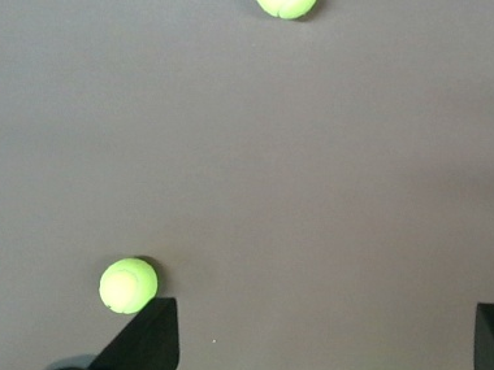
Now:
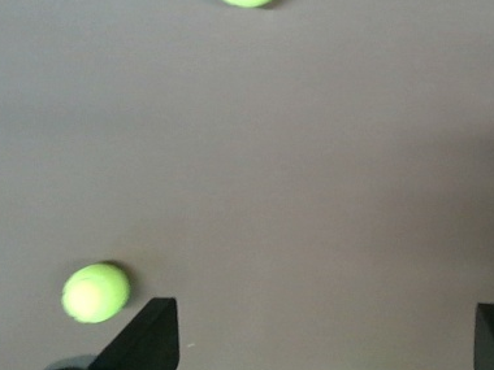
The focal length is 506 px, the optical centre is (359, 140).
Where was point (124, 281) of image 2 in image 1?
[153, 275]
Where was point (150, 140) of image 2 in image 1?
[187, 141]
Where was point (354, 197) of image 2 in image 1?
[375, 198]
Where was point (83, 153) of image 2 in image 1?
[124, 152]
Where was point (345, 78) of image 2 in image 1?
[371, 86]
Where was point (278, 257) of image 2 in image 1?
[302, 255]
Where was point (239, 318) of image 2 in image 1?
[262, 315]
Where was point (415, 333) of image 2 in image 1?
[429, 331]
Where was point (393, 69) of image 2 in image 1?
[415, 78]
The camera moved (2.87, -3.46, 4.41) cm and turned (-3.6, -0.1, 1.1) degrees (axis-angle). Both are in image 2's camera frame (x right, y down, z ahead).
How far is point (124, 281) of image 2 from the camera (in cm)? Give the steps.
Same point in image 1: (153, 275)
Lens distortion: small
With the camera's turn undone = (153, 275) rotated by (3.6, 0.1, -1.1) degrees = (159, 245)
Parallax in y = 245 - 281 = -36 px
Pixels from centre = 245 - 140 = 105 px
Depth = (focal length * move down - pixels from centre * move ahead) / parallax = (506 * (-3.46) - 105 * 4.41) / (-36) = (-1750.76 - 463.05) / (-36) = -2213.81 / (-36) = 61.5 cm
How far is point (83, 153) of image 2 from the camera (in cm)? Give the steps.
Same point in image 1: (124, 152)
Lens distortion: small
With the camera's turn undone = (124, 152) rotated by (3.6, 0.1, -1.1) degrees = (125, 125)
Parallax in x = 125 - 83 = 42 px
Pixels from centre = 125 - 359 = -234 px
Depth = (focal length * move right - pixels from centre * move ahead) / parallax = (506 * 2.87 - (-234) * 4.41) / 42 = (1452.22 - (-1031.94)) / 42 = 2484.16 / 42 = 59.1 cm
